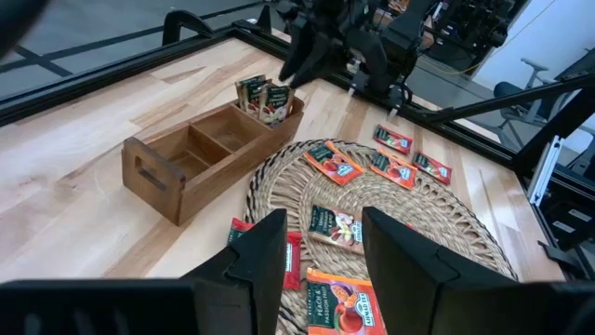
Q: Which way, and how far, should the hand shift sideways to be centered on the brown wooden tray located at [191, 158], in cm? Return JSON. Count right as positive.
A: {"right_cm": -13.5}
Q: How far forward of the tool tip is the brown wooden tray located at [191, 158], along the tool axis, in cm? Return JSON.
A: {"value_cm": 23.1}
